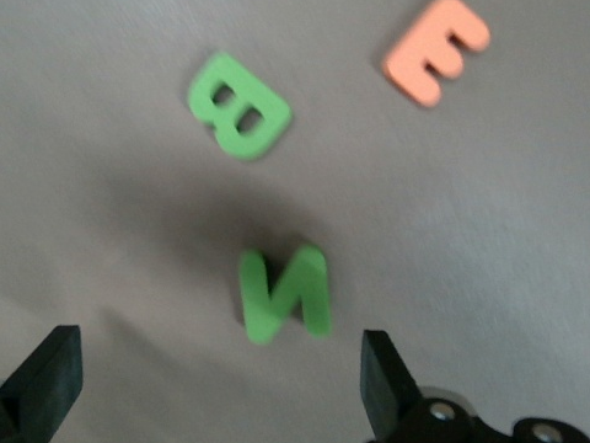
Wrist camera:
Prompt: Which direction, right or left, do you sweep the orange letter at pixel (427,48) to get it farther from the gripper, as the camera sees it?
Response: right

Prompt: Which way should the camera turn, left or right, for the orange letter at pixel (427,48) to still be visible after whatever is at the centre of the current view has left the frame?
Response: right

